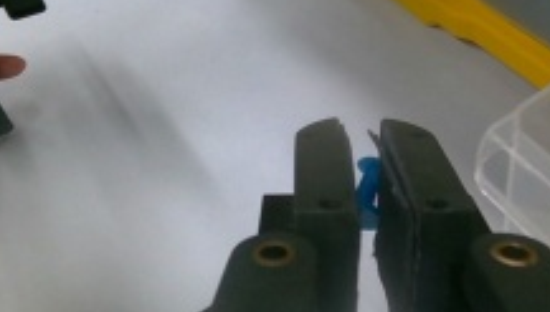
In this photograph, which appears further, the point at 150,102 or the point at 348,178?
the point at 150,102

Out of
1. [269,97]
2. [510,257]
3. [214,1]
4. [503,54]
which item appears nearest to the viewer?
[510,257]

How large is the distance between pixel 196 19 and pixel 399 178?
0.291 meters

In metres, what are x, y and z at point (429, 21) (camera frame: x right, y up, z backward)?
(0.085, 0.074, -0.295)

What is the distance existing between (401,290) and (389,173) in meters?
0.018

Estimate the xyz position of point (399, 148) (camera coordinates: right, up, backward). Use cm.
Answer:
(2.1, 0.1, -9.0)

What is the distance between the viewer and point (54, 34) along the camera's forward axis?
0.376 m

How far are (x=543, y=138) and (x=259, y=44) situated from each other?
206mm

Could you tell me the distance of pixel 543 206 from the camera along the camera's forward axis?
11.8cm

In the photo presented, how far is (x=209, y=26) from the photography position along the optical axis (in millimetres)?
344

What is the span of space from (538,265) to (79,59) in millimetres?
333

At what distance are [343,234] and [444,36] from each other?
0.245 metres

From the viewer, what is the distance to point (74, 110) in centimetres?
32.4

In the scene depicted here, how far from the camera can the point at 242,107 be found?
0.295 m

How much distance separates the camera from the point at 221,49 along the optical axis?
0.329 meters

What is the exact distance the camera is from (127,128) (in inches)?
12.02

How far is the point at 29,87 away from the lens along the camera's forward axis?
34.6 centimetres

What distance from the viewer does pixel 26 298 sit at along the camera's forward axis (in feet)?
0.832

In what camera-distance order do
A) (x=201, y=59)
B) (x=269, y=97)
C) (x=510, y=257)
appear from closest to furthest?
(x=510, y=257), (x=269, y=97), (x=201, y=59)

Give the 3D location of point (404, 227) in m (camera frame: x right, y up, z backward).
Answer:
(0.019, -0.010, -0.078)

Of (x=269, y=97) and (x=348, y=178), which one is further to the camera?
(x=269, y=97)

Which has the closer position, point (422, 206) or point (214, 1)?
point (422, 206)

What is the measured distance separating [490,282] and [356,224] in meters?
0.019
